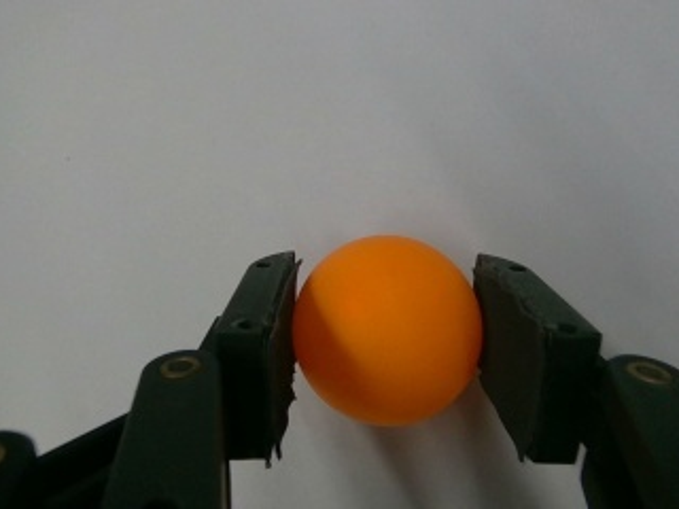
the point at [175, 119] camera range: 6 in.
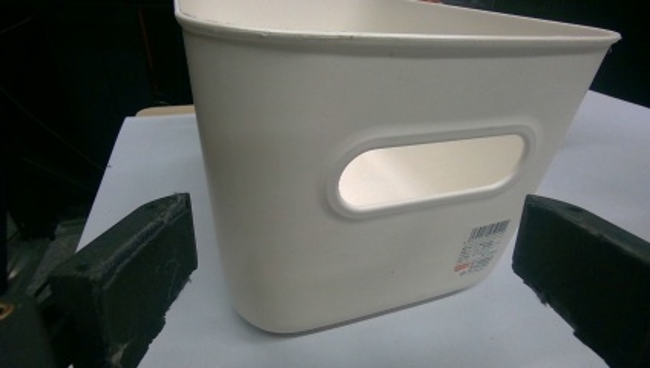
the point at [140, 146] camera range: 14 in.
